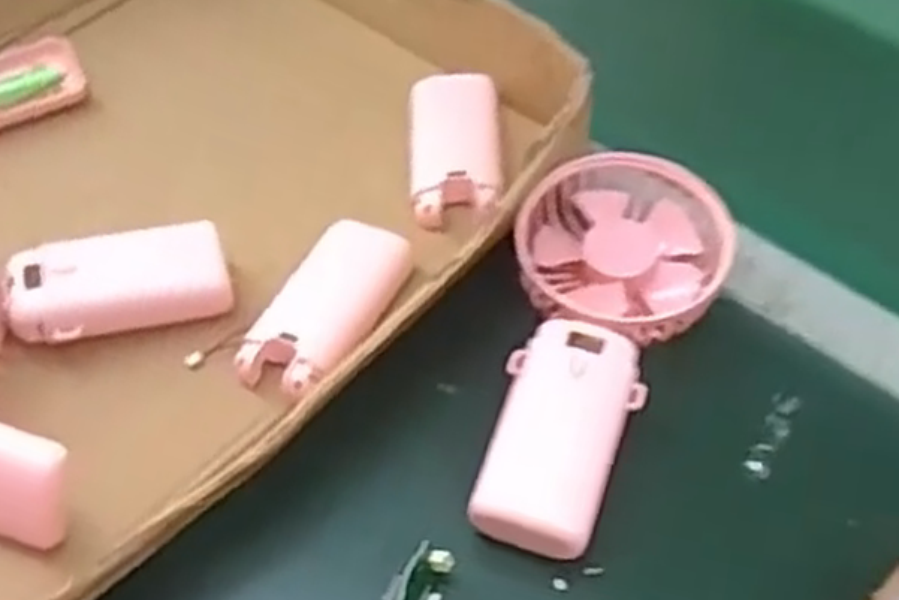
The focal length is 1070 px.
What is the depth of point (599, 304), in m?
0.422
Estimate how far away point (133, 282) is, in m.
0.457
